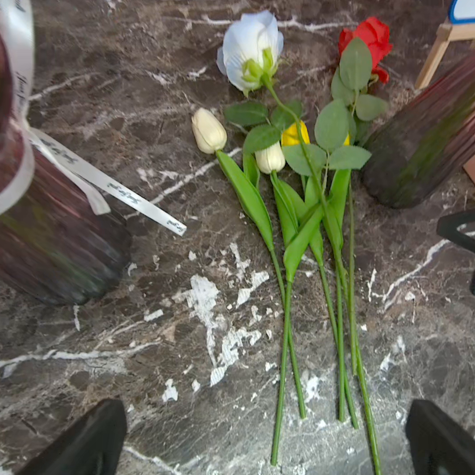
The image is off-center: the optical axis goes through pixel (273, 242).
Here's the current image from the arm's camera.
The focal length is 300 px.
(1) Output the position of the slim leaf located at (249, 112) minus the position of the fingertips, along camera axes x right, y down, z forward, in inches.
Solution: -0.8, -7.9, 10.7
(2) Relative to the point where the closed fingertips meet, find the position of the red rose along the camera axes x right, y down, z forward. Give the answer in inches.
Solution: 5.4, -12.2, 11.5
